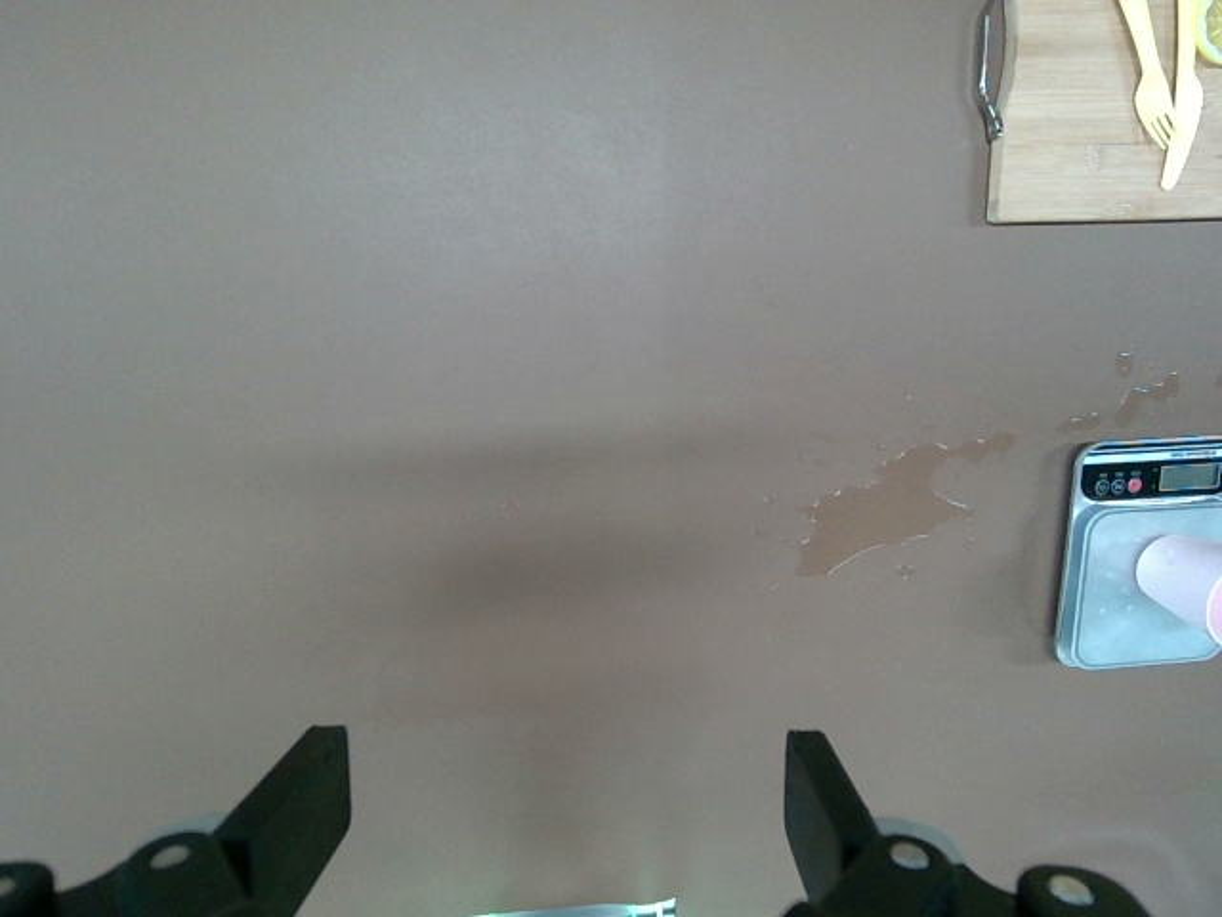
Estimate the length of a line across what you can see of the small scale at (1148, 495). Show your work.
Real size ≈ 19.8 cm
Edge pixels: (1137, 440), (1137, 665)
Size in the image = 665 - 440 = 225 px
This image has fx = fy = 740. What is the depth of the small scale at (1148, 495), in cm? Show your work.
Distance = focal length · real size / size in the image = 740 · 19.8 / 225 = 65.1 cm
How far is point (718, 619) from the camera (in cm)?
62.8
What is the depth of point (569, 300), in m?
0.56
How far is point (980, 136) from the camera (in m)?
0.56
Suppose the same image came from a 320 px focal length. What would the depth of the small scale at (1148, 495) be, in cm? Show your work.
Distance = focal length · real size / size in the image = 320 · 19.8 / 225 = 28.2 cm
